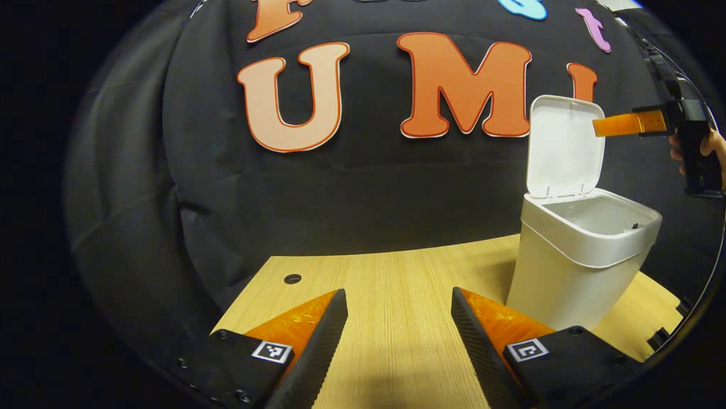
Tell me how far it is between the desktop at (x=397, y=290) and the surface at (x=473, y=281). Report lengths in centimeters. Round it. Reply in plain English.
Straight line: 20 cm.

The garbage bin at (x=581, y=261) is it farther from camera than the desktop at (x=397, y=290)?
No.

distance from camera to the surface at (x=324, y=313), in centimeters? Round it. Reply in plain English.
Around 11 cm.

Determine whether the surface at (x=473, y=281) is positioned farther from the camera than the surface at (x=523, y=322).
Yes.

